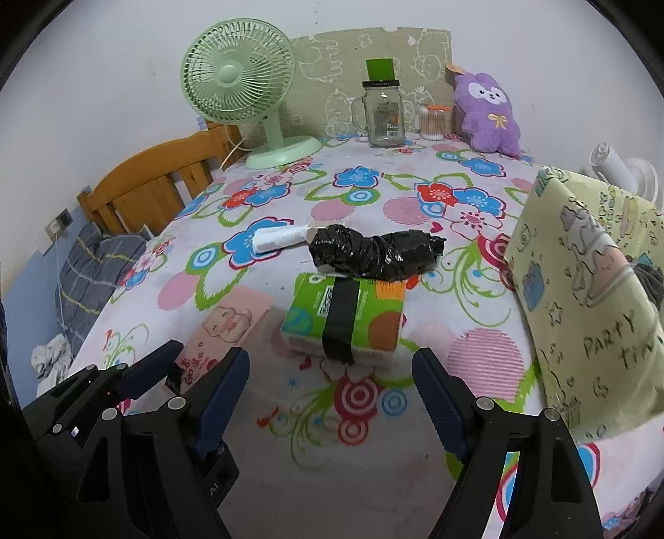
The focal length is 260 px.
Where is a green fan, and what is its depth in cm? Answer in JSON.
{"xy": [235, 78], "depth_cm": 29.5}
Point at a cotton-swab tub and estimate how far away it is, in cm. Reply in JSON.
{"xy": [434, 123], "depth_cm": 43.3}
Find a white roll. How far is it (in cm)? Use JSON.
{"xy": [276, 238], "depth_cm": 24.4}
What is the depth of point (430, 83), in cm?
42.3
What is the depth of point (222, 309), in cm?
16.1
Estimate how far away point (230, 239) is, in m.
0.29
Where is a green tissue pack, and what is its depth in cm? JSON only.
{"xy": [349, 319], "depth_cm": 15.3}
